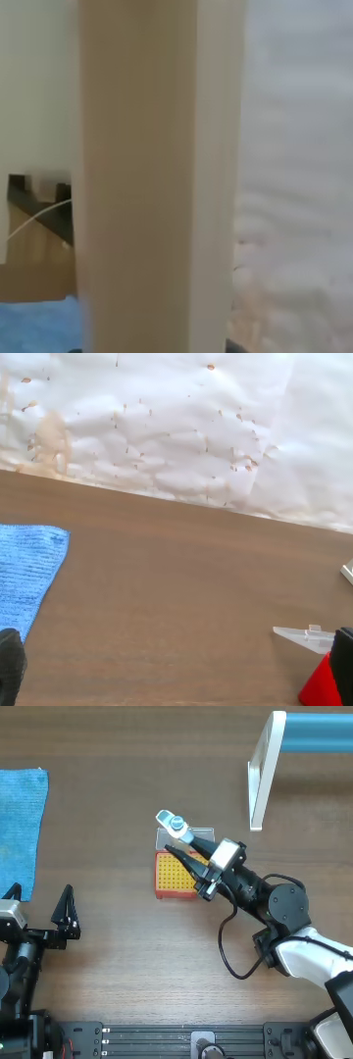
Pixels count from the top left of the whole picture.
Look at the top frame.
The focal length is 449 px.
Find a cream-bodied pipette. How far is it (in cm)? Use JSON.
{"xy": [141, 203], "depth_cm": 6.1}
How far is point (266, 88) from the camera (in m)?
0.69
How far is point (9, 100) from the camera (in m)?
1.74
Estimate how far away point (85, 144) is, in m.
0.06
